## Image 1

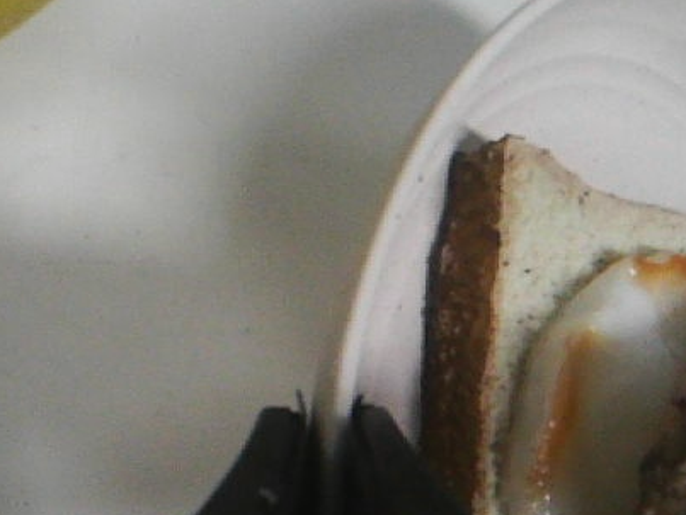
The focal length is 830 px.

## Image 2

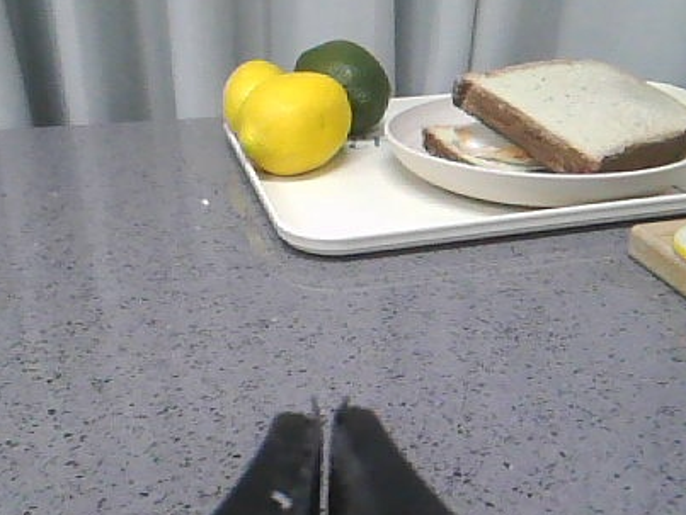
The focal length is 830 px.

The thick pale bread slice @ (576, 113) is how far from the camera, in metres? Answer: The thick pale bread slice @ (576, 113) sits about 0.50 m away.
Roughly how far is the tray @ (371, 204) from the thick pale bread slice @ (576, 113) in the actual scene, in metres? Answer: Roughly 0.13 m.
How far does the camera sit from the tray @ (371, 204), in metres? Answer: Close to 0.49 m.
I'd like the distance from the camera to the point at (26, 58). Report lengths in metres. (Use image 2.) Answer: 0.67 m.
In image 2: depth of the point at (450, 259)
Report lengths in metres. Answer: It's about 0.43 m away.
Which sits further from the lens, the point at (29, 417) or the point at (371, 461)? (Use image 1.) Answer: the point at (29, 417)
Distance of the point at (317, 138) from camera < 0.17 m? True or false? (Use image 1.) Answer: false
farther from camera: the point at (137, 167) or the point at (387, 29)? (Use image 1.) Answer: The point at (387, 29) is the farther one.
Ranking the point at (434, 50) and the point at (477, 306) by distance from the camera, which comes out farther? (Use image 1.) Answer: The point at (434, 50).
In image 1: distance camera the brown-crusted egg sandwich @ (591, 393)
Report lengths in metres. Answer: The depth is 0.16 m.
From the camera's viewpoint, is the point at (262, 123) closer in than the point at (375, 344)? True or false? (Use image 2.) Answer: false
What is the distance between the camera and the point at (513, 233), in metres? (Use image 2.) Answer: The depth is 0.45 m.
